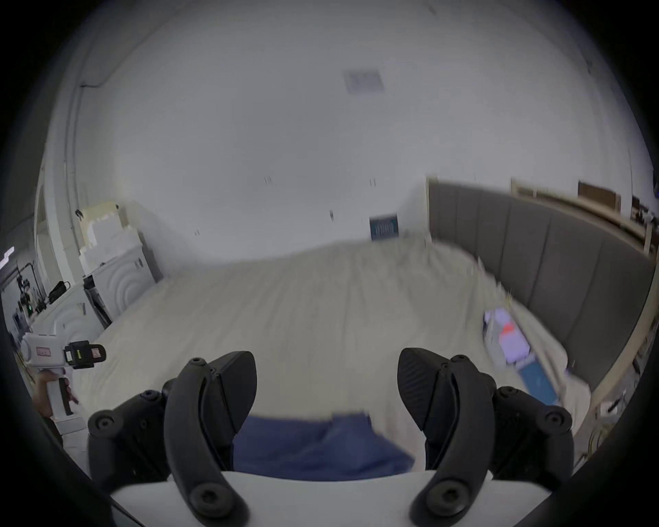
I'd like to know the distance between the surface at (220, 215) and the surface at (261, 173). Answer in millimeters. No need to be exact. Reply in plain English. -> The surface at (261, 173) lies at a distance from the surface at (220, 215) of about 401 millimetres.
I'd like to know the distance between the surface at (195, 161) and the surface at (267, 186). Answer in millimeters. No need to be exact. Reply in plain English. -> The surface at (267, 186) lies at a distance from the surface at (195, 161) of about 581 millimetres.
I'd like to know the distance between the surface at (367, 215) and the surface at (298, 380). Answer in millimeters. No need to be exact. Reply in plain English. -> The surface at (298, 380) lies at a distance from the surface at (367, 215) of about 983 millimetres.
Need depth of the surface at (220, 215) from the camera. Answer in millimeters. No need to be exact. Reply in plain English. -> Seen from the camera, the surface at (220, 215) lies at a depth of 1148 millimetres.
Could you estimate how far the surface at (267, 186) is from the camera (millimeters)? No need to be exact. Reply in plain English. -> The camera is separated from the surface at (267, 186) by 1078 millimetres.
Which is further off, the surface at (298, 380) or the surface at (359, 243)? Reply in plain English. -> Of the pair the surface at (298, 380) and the surface at (359, 243), the one farther out is the surface at (359, 243).
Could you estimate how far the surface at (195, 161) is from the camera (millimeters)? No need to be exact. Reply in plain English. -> The distance between the lens and the surface at (195, 161) is 987 millimetres.
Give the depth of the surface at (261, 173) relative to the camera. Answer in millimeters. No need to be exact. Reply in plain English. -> Relative to the camera, the surface at (261, 173) sits at a depth of 1043 millimetres.
